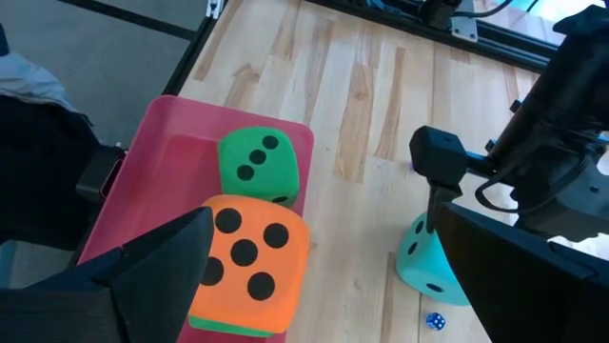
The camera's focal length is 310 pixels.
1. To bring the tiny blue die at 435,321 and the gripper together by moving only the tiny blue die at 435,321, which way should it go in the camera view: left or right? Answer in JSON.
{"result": "left"}
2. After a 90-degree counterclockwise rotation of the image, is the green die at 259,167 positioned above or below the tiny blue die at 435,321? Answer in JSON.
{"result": "below"}
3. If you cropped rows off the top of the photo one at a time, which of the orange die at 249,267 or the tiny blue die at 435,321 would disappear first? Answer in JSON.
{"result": "the orange die"}
